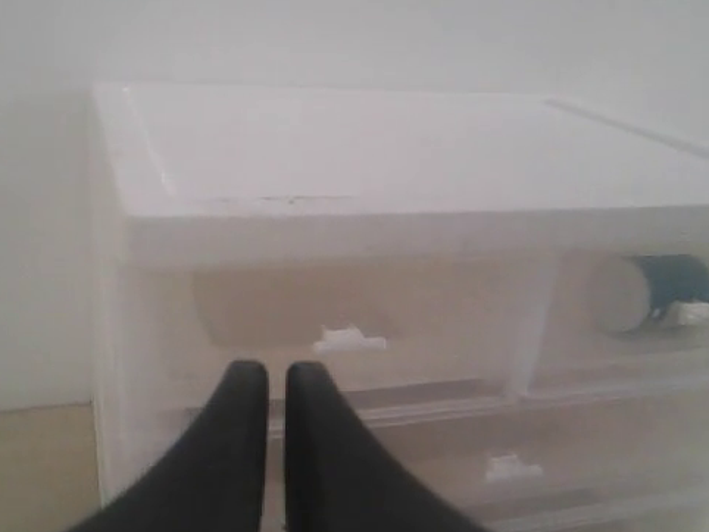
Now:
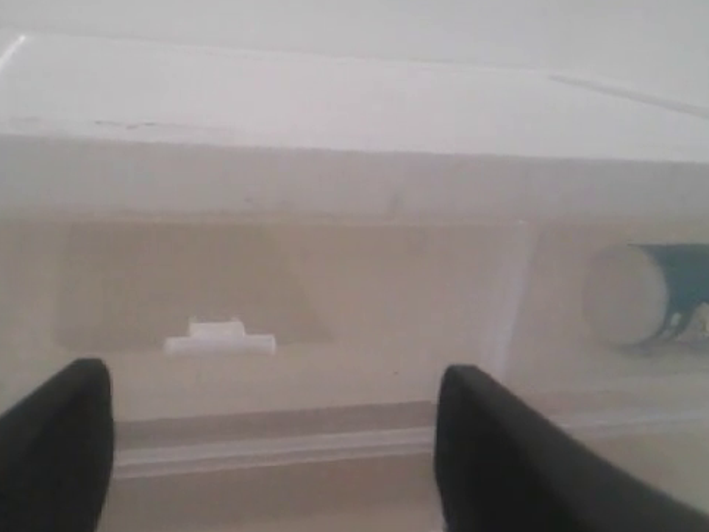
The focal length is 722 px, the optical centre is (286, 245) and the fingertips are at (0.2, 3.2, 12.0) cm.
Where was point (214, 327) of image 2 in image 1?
[341, 333]
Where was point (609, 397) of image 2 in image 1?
[608, 371]
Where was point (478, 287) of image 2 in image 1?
[516, 296]
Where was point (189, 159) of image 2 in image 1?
[334, 225]
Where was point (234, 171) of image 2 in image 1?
[362, 231]
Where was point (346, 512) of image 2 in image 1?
[422, 460]
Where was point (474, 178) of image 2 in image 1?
[520, 225]
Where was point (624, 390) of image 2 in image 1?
[618, 365]
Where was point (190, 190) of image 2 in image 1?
[335, 245]
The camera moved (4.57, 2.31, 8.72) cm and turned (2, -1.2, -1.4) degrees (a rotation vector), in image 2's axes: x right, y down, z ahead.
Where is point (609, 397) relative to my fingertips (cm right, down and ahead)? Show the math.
Match in image 1: (608, 371)
Lens distortion: small, but the parallax is too slight for a reliable depth
Depth by eye: about 25.3 cm
Right of the camera = (x - centre x) * depth / focal length = (609 - 286) * 25.3 / 722 = 11.3 cm
Down from the camera = (y - centre y) * depth / focal length = (397 - 245) * 25.3 / 722 = 5.3 cm
From the fingertips = (right, down, depth) - fingertips = (11.3, 5.3, 25.3) - (0.2, 3.2, 12.0) = (11.1, 2.1, 13.3) cm
Between the fingers? no
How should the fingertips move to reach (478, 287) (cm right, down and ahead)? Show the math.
Match in image 1: (516, 296)
Lens distortion: small
With the camera's turn undone = (516, 296) rotated by (-2, 1.2, 1.4) degrees = (532, 328)
Parallax in x = 532 - 478 = 54 px
Pixels from centre = 532 - 286 = 246 px
Depth = (focal length * move right - pixels from centre * move ahead) / parallax = (722 * 4.57 - 246 * 8.72) / 54 = (3299.54 - 2145.12) / 54 = 1154.42 / 54 = 21.4 cm
Right of the camera = (x - centre x) * depth / focal length = (478 - 286) * 21.4 / 722 = 5.7 cm
Down from the camera = (y - centre y) * depth / focal length = (287 - 245) * 21.4 / 722 = 1.2 cm
From the fingertips = (right, down, depth) - fingertips = (5.7, 1.2, 21.4) - (0.2, 3.2, 12.0) = (5.5, -2.0, 9.4) cm
Between the fingers? no
